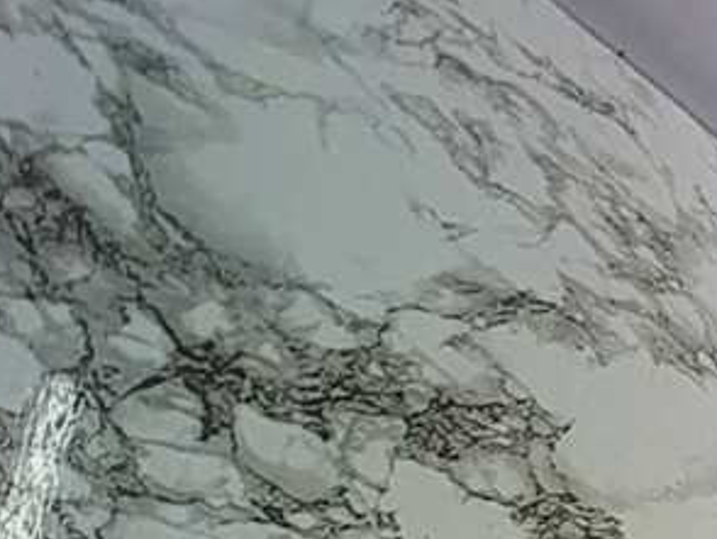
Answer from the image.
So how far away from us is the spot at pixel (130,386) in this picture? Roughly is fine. 23 centimetres.
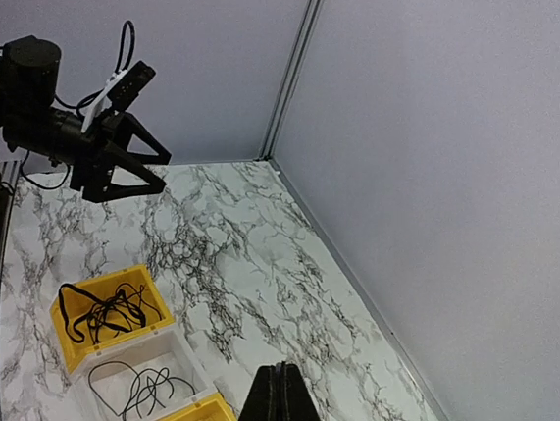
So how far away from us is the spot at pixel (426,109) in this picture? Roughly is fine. 55 centimetres.
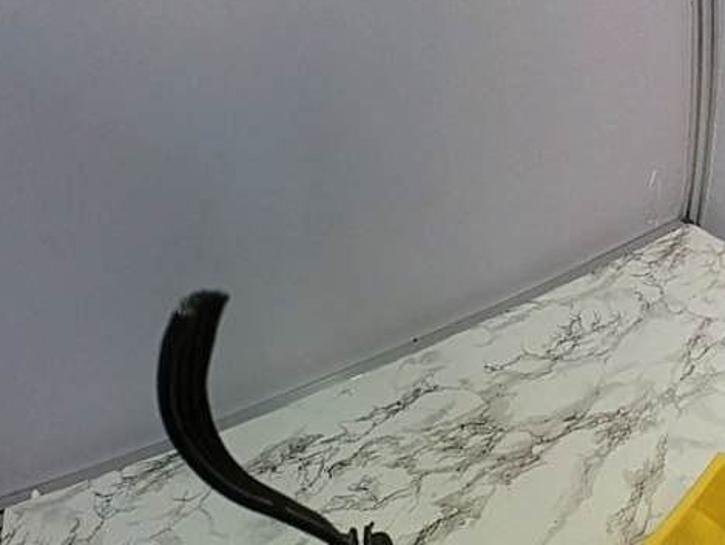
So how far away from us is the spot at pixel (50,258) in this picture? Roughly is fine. 45 centimetres.
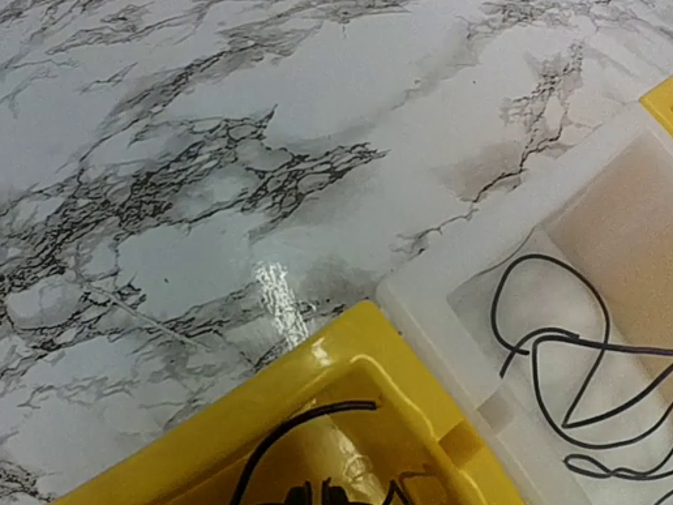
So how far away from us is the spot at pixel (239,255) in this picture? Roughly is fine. 17 centimetres.
